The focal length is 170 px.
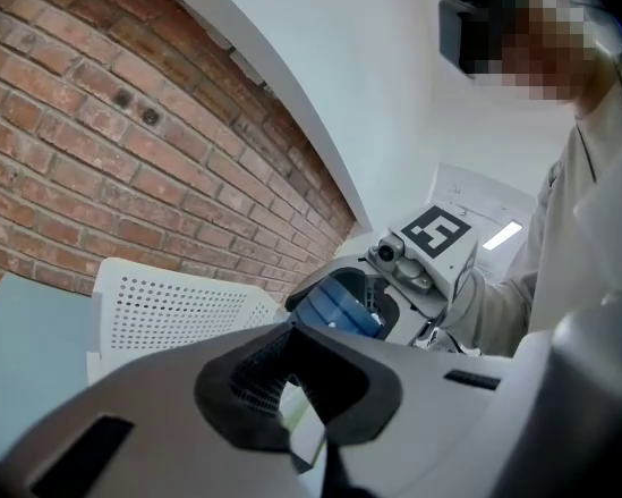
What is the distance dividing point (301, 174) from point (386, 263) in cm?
51.0

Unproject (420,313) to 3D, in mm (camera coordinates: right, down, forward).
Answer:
(99, 58, 137)

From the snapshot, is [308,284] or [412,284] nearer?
[412,284]

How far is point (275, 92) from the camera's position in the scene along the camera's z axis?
320 mm

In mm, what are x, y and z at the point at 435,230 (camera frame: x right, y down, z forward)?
(123, -17, 151)

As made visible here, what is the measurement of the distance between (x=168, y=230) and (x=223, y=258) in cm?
18.8

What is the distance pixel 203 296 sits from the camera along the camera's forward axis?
30.8 centimetres

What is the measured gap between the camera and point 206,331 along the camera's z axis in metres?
0.35

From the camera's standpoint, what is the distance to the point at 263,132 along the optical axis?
1.318 feet

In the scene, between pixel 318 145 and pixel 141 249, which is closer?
pixel 141 249

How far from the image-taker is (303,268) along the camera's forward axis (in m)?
0.86

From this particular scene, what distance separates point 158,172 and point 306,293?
1.269 feet

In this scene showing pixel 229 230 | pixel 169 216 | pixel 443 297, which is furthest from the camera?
pixel 229 230

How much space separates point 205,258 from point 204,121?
0.36 metres

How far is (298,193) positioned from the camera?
0.61m

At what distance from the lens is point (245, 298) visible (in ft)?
1.34

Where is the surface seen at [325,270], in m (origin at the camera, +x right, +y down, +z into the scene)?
(0.018, 0.026, 0.207)

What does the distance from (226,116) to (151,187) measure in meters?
0.24

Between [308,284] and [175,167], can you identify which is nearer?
[308,284]

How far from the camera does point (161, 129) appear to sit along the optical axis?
0.22 metres

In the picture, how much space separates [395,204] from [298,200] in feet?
2.28

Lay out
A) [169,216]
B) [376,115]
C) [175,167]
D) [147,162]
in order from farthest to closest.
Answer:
[376,115] > [169,216] > [175,167] > [147,162]

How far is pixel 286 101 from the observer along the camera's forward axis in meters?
0.34
